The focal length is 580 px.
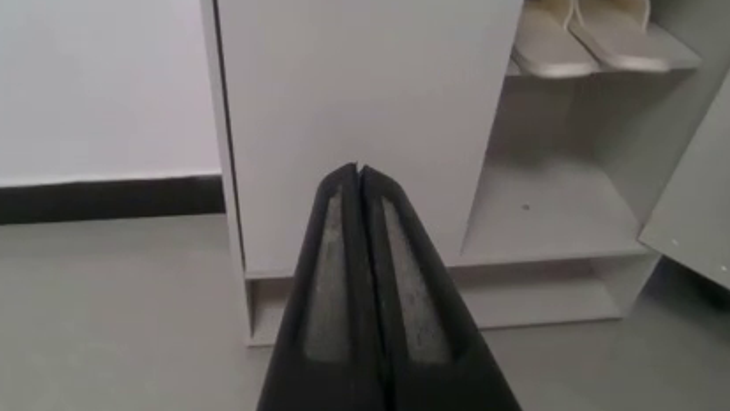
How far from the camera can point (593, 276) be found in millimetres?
839

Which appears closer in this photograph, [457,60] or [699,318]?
[457,60]

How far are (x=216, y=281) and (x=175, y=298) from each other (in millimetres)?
61

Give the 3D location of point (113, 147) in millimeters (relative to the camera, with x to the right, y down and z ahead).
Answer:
(-357, -83, 789)

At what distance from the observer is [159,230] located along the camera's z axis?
852 millimetres

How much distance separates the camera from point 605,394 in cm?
73.2

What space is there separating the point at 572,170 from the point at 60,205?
0.735m

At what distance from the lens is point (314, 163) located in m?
0.528

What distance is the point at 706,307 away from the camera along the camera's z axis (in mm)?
847

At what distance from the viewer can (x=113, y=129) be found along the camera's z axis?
771 mm

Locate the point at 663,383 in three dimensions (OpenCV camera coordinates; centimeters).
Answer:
(37.0, 22.2, 75.2)

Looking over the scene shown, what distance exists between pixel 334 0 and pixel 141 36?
0.369m

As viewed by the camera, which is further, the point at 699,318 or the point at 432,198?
the point at 699,318

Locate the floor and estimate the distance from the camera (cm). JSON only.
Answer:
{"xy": [14, 362], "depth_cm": 68.4}

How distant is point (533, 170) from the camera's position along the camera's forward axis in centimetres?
80.4

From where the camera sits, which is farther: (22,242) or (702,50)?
(22,242)

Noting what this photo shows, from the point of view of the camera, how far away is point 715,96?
1.912 ft

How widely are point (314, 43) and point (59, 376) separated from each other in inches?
20.76
